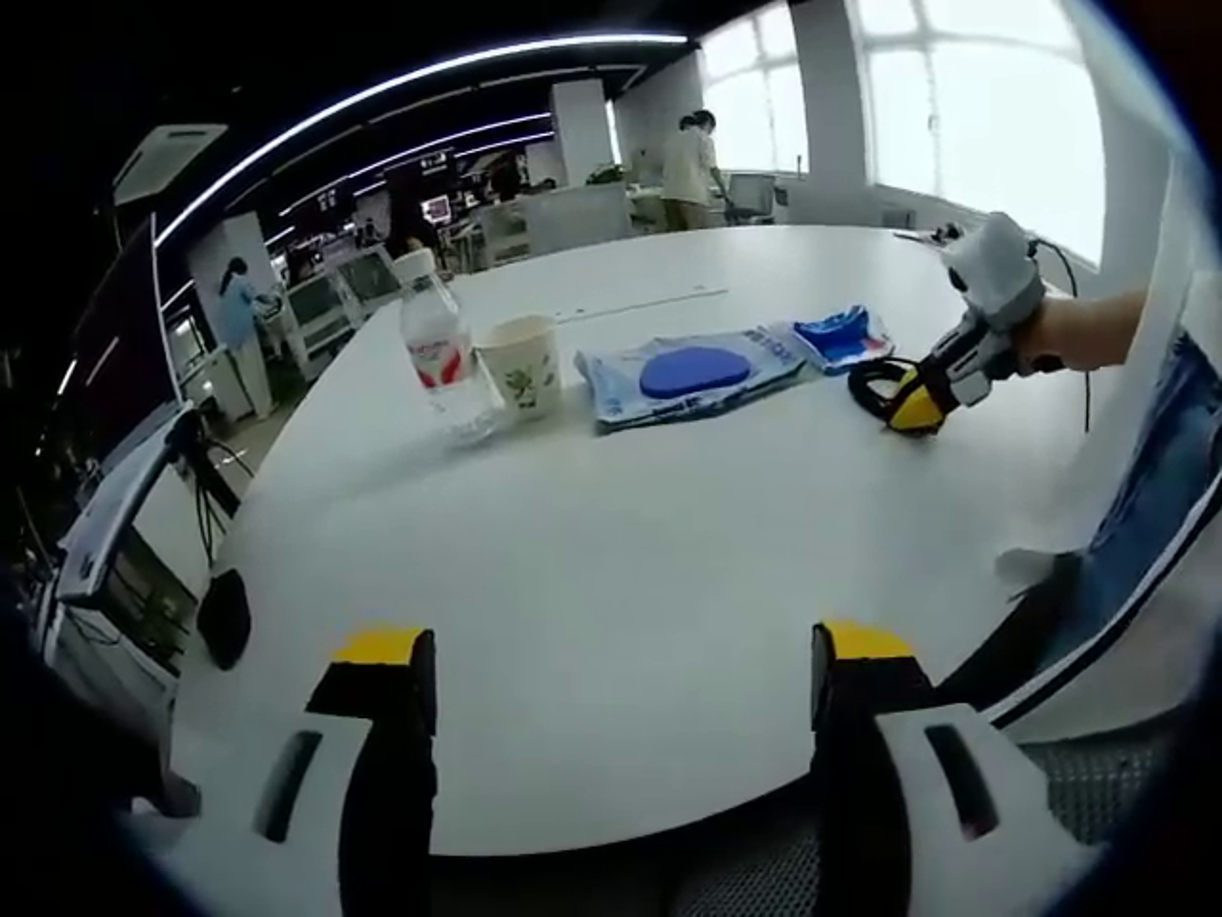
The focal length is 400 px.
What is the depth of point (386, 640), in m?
0.085
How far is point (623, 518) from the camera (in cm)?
26.3
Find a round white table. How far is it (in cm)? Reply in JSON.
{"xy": [631, 553], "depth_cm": 24.1}
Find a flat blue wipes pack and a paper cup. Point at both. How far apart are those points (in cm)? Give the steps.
Flat blue wipes pack: pixel (688, 369), depth ≈ 37.7 cm
Paper cup: pixel (520, 365), depth ≈ 32.9 cm
Difference in the image plane ≈ 14.9 cm
Depth difference = 37.7 − 32.9 = 4.8 cm
Distance = √(difference in the image plane² + depth difference²) = √(14.9² + 4.8²) = 15.7 cm
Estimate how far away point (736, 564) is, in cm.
22.3
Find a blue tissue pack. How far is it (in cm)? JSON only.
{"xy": [841, 337], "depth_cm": 39.5}
